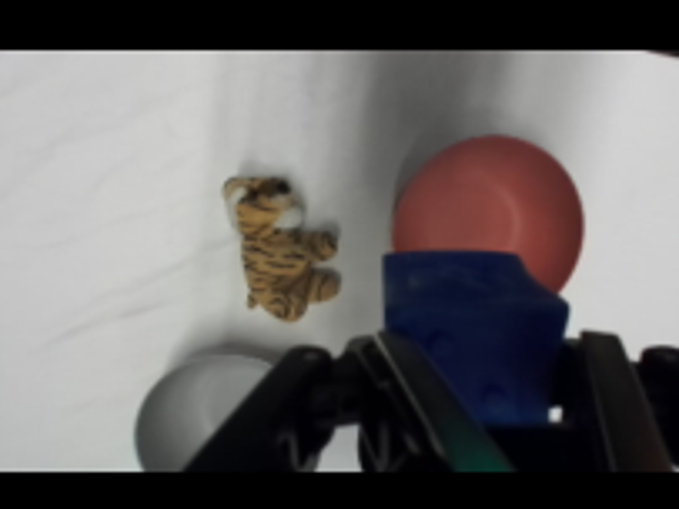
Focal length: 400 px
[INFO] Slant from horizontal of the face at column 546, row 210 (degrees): 57 degrees
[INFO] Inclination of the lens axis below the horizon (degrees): 81 degrees
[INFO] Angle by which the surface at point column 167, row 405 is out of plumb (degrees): 29 degrees
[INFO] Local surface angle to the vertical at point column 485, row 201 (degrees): 87 degrees
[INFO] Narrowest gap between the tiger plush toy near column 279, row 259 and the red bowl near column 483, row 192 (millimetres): 57 mm
